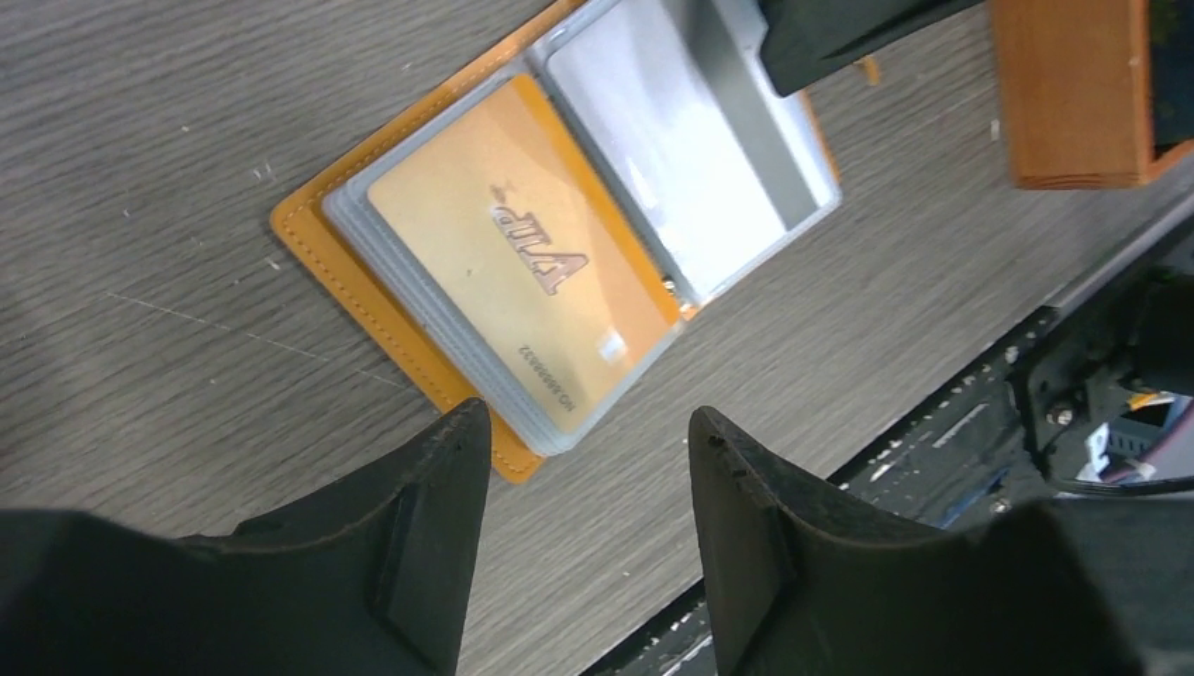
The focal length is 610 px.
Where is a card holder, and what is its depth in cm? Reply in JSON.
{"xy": [479, 233], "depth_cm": 15.6}
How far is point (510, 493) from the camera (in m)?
0.20
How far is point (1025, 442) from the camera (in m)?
0.32
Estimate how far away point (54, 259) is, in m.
0.13
